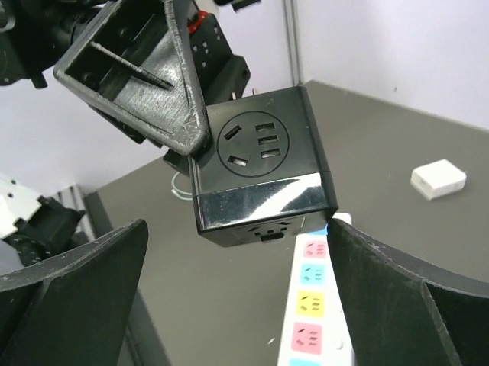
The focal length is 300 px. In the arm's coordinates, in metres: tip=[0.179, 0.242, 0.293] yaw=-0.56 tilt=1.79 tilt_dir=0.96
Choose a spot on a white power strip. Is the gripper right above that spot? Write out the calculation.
White power strip: pixel (315, 332)
Going straight down, the gripper lands at: (237, 226)
Gap right in the image: about 0.041 m
Gap up in the image: about 0.062 m (measured parallel to the ground, though from here the point appears below the landing spot)
Image right, in the arm's axes = (cos(yaw), sin(yaw)) = (cos(-0.56), sin(-0.56)) = (0.847, -0.531)
Image up, in the arm's axes = (-sin(yaw), cos(yaw)) = (0.531, 0.847)
Move = gap right * image right + gap up * image up = 0.041 * (0.847, -0.531) + 0.062 * (0.531, 0.847) = (0.068, 0.031) m
New position = tip + move = (0.179, 0.242) + (0.068, 0.031) = (0.247, 0.273) m
Length of the move = sqrt(0.068^2 + 0.031^2) = 0.075 m
Lined up (within 0.02 m)? 0.075 >= 0.02, so no
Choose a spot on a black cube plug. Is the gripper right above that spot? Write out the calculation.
Black cube plug: pixel (262, 181)
Going straight down, the gripper lands at: (237, 226)
Gap right in the image: about 0.017 m
Gap up in the image: about -0.008 m (measured parallel to the ground, though from here the point appears above the landing spot)
Image right, in the arm's axes = (cos(yaw), sin(yaw)) = (cos(-0.56), sin(-0.56)) = (0.847, -0.531)
Image up, in the arm's axes = (-sin(yaw), cos(yaw)) = (0.531, 0.847)
Move = gap right * image right + gap up * image up = 0.017 * (0.847, -0.531) + (-0.008) * (0.531, 0.847) = (0.010, -0.016) m
New position = tip + move = (0.179, 0.242) + (0.010, -0.016) = (0.189, 0.226) m
Length of the move = sqrt(0.010^2 + (-0.016)^2) = 0.019 m
Lined up (within 0.02 m)? 0.019 < 0.02, so yes
